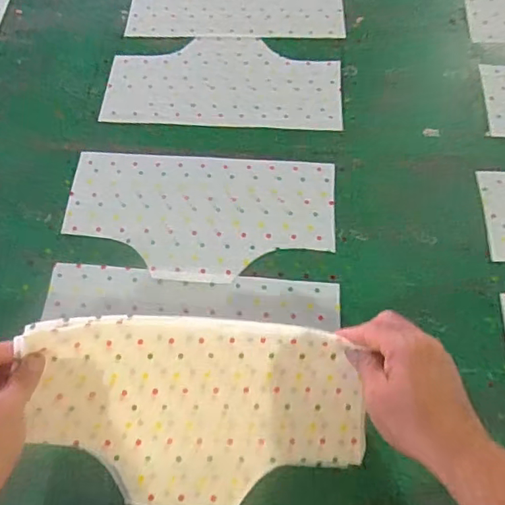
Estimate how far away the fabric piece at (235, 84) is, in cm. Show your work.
Endpoints: (108, 78), (341, 87)
True span ≈ 32.4 cm
Span in pixels = √((341 - 108)² + (87 - 78)²) = 233 px
Focal length ≈ 510 px
Depth = focal length × true span / span in pixels = 510 × 32.4 / 233 = 70.9 cm
